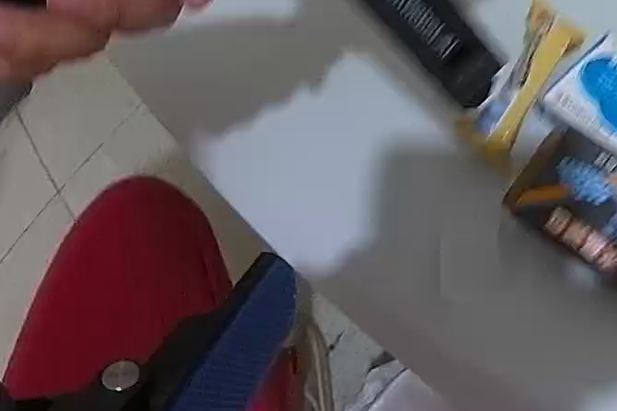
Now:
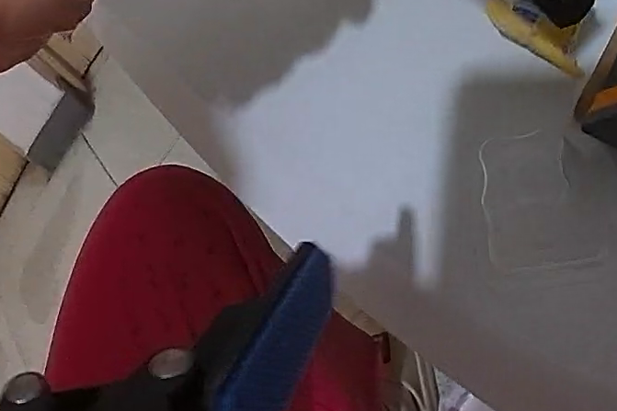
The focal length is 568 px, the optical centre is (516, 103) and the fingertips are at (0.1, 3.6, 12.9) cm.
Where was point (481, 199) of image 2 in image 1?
[399, 245]
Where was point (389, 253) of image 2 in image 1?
[323, 278]
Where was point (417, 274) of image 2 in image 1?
[346, 298]
